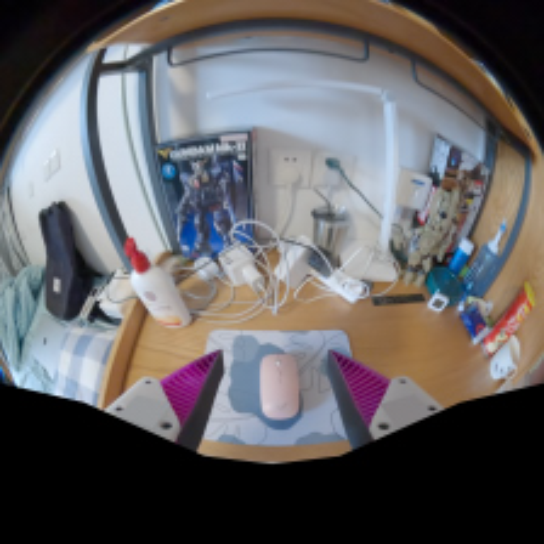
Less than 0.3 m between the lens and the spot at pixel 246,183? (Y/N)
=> N
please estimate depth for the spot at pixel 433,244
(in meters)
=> 0.373 m, roughly.
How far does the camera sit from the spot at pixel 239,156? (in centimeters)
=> Around 34.0 cm.
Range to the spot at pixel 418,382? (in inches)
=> 11.3 in.
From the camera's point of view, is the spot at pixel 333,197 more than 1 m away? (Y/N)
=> N
